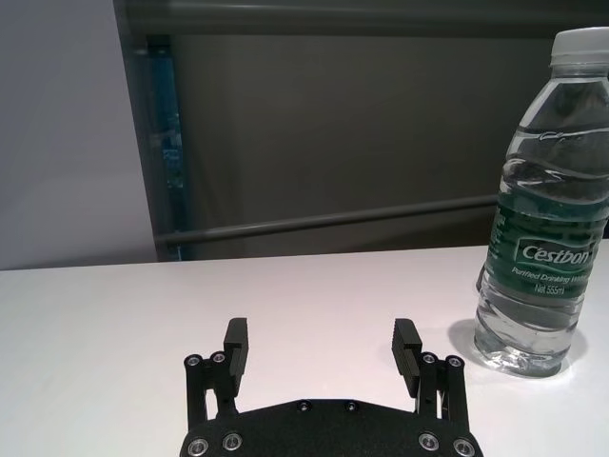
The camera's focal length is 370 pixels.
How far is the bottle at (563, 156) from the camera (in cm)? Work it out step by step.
True size ≈ 22.7 cm
Endpoints: (514, 373), (593, 29)
Apparent size = √((593 − 514)² + (373 − 29)²) = 353 px
Distance = focal length × true size ÷ apparent size = 370 × 22.7 ÷ 353 = 23.8 cm
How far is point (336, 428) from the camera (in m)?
0.099
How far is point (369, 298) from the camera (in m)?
0.374
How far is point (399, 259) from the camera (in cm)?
45.6
